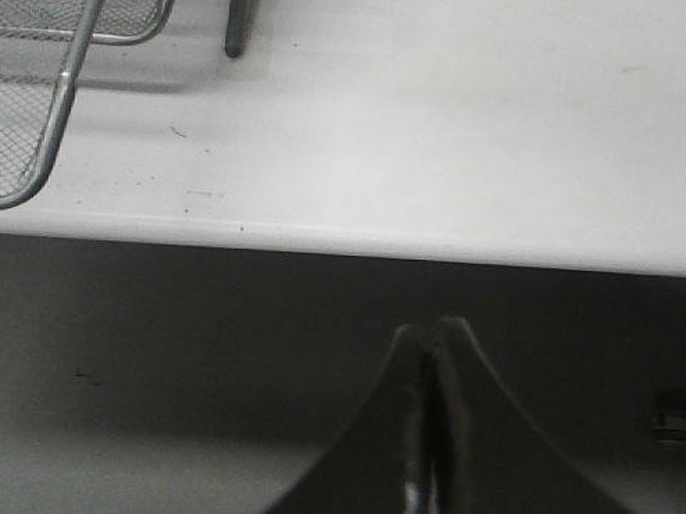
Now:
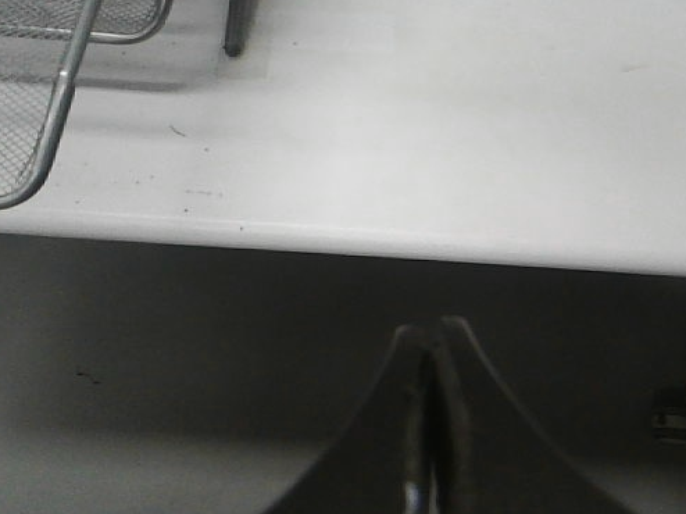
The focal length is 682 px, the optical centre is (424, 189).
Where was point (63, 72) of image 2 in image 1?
[64, 73]
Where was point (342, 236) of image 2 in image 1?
[342, 237]
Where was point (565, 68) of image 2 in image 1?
[565, 69]
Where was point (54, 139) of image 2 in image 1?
[56, 140]
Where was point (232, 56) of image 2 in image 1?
[233, 57]
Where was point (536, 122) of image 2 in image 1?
[536, 123]
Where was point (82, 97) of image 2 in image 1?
[83, 99]
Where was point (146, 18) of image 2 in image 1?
[147, 20]
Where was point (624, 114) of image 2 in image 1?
[623, 115]
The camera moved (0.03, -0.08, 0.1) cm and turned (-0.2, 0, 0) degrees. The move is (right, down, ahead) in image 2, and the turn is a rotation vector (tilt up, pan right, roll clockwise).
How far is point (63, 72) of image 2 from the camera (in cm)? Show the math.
In image 1: (64, 73)
Lens distortion: small
Corrected for the turn = (64, 73) rotated by (0.2, 0, 0) degrees = (64, 71)
Shift in x = 64 - 63 = 1 px, too small to triangulate
Estimated depth: about 26.7 cm
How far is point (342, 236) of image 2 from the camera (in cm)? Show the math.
In image 1: (342, 237)
Lens distortion: small
Corrected for the turn = (342, 237) rotated by (0.2, 0, 0) degrees = (342, 235)
Shift in y = 235 - 236 = -1 px, too small to triangulate
Estimated depth: about 36.9 cm
